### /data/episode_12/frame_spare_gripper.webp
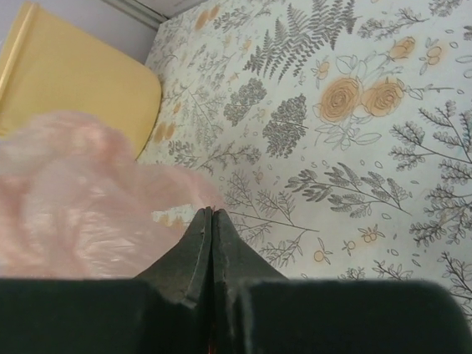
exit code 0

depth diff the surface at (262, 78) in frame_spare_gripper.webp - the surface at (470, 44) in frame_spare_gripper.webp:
17.2 cm
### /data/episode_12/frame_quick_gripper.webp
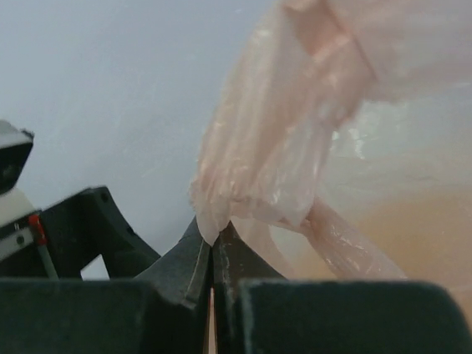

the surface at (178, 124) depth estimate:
64.2 cm
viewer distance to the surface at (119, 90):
57.1 cm
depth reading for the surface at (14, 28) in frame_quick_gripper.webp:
46.9 cm
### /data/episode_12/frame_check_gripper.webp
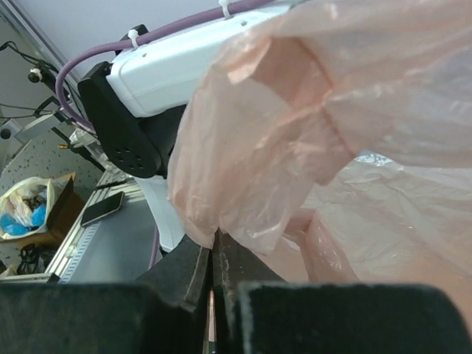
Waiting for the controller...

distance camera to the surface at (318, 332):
3.2 cm
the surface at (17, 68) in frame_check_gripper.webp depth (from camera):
86.9 cm
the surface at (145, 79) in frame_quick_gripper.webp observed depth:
57.9 cm
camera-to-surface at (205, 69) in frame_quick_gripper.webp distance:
61.1 cm
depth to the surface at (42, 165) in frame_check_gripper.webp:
218.6 cm
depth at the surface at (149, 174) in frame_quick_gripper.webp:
67.2 cm
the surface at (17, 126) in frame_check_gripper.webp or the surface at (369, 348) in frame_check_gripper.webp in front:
the surface at (369, 348) in frame_check_gripper.webp
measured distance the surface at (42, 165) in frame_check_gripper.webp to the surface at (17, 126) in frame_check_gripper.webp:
146.1 cm
